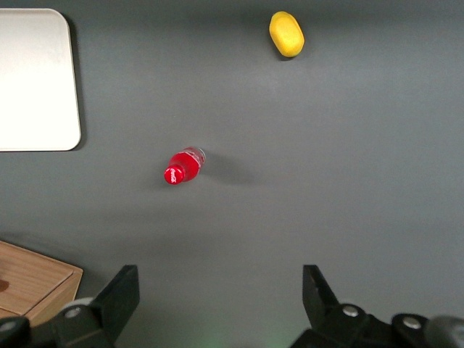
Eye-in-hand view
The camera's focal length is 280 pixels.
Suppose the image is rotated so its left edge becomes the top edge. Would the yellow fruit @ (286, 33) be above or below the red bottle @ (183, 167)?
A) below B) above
A)
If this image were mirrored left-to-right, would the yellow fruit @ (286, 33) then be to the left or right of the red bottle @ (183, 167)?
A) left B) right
A)
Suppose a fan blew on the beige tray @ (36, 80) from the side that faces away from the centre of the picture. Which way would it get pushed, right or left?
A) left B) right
B)
